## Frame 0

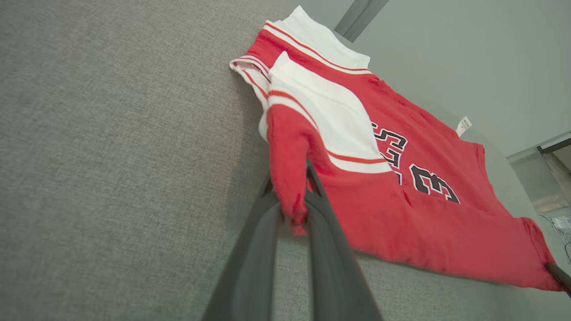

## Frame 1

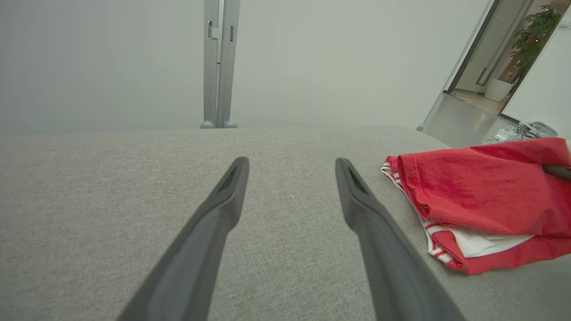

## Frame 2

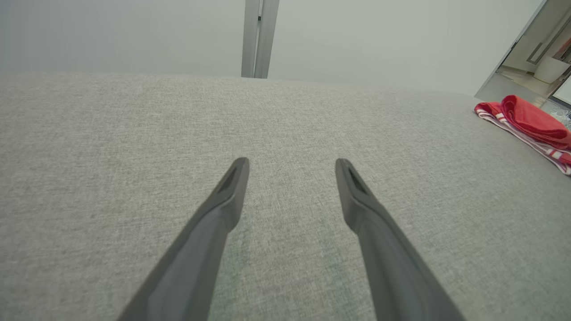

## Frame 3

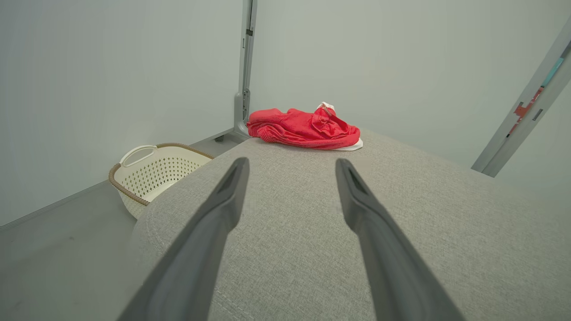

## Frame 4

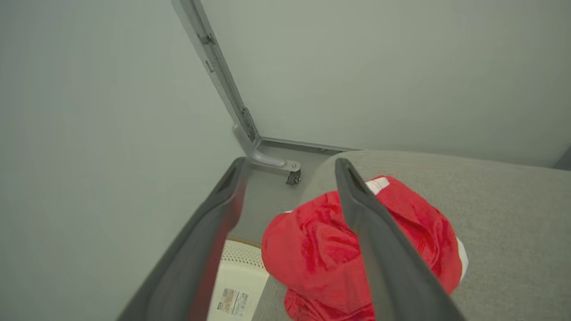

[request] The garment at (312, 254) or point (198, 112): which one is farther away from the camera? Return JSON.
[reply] {"value": "point (198, 112)"}
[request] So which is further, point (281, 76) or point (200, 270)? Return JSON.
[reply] {"value": "point (281, 76)"}
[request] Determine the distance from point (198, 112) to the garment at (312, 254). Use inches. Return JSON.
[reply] {"value_in": 21}
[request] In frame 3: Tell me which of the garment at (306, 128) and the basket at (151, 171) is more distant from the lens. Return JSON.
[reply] {"value": "basket"}
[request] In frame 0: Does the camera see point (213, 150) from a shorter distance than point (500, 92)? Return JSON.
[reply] {"value": true}
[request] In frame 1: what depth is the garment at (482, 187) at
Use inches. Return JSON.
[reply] {"value_in": 10}
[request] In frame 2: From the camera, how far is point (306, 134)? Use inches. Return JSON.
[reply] {"value_in": 8}
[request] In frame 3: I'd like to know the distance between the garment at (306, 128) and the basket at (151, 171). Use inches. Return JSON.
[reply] {"value_in": 23}
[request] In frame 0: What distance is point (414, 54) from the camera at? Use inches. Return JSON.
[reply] {"value_in": 27}
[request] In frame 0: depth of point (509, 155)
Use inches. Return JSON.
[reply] {"value_in": 37}
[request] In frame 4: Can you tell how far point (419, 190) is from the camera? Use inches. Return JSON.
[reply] {"value_in": 12}
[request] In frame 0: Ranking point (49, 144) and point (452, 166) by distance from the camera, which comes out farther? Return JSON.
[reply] {"value": "point (452, 166)"}
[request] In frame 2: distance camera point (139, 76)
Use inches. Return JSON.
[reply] {"value_in": 10}
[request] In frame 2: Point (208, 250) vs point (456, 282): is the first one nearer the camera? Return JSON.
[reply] {"value": true}
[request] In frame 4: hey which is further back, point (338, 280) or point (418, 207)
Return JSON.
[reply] {"value": "point (418, 207)"}
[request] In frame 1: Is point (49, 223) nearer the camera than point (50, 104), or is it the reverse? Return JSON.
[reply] {"value": "point (49, 223)"}
